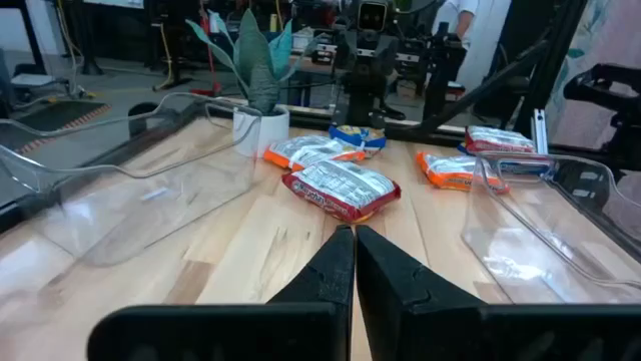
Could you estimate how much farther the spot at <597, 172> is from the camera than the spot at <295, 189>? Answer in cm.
14.0cm.

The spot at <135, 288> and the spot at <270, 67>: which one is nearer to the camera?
The spot at <135, 288>.

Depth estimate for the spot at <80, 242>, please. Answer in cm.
32.6cm.

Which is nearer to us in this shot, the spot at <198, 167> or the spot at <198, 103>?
The spot at <198, 167>.

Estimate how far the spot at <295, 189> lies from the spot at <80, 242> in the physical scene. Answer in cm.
25.8cm.

